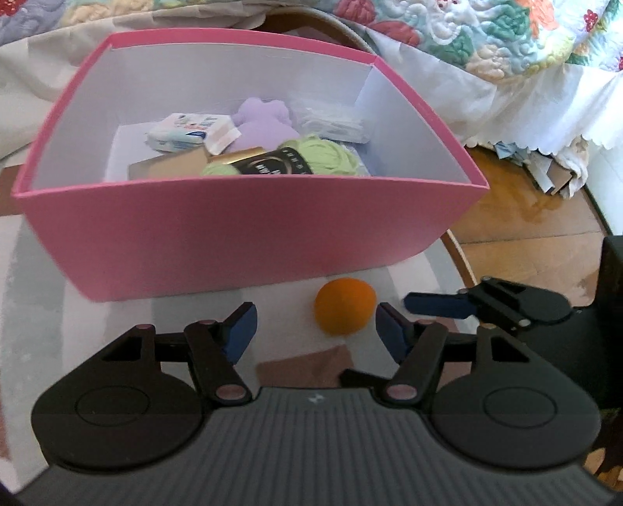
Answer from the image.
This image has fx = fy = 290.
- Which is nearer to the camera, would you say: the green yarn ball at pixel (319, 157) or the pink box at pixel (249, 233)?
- The pink box, it seems.
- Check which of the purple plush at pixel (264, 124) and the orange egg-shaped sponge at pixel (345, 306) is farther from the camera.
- The more distant is the purple plush.
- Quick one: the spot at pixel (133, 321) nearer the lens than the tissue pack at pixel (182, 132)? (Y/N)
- Y
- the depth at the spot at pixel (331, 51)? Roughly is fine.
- Roughly 25 cm.
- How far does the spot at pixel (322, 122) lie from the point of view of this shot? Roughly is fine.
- Roughly 27 cm.
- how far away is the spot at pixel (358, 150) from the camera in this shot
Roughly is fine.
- Looks like 31 cm.
